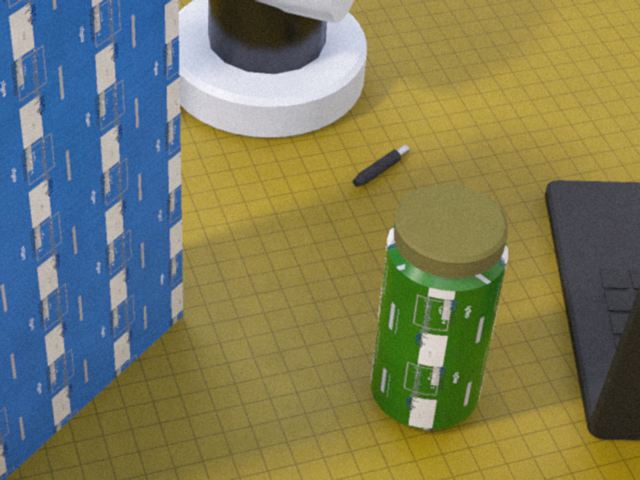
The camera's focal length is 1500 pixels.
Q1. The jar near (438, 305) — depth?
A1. About 776mm

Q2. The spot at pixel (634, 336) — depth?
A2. About 775mm

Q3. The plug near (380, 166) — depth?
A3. About 1002mm

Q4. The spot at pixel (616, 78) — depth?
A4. About 1096mm

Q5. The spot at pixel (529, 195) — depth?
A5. About 1001mm

